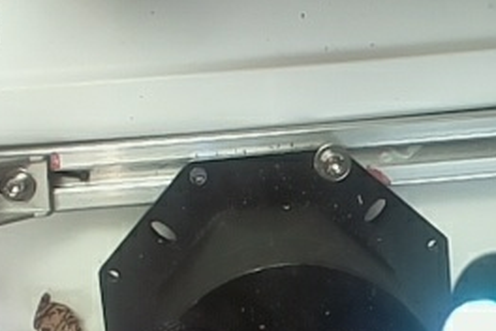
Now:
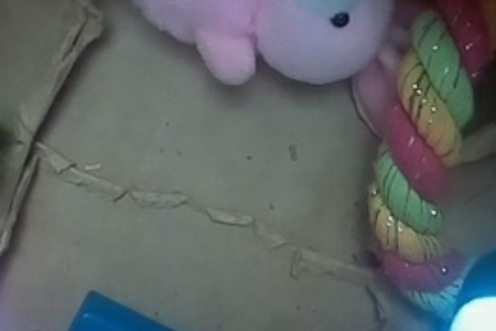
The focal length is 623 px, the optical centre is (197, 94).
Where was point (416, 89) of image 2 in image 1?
out of view
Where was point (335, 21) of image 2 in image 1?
out of view
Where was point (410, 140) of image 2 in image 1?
out of view
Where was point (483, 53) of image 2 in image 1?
out of view
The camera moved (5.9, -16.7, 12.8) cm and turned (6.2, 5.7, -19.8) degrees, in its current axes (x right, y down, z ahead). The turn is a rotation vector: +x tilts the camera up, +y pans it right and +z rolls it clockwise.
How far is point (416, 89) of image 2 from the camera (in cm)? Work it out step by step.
In image 1: out of view, so can't triangulate
Depth ≈ 13.7 cm
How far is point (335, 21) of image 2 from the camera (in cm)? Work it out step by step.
In image 1: out of view, so can't triangulate
Depth ≈ 13.9 cm
